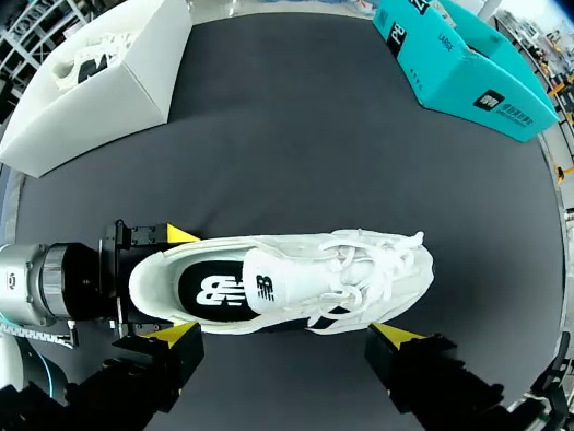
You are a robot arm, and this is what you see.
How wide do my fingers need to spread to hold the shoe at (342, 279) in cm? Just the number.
6.7
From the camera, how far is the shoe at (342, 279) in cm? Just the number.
17.2
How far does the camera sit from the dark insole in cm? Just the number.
21.1
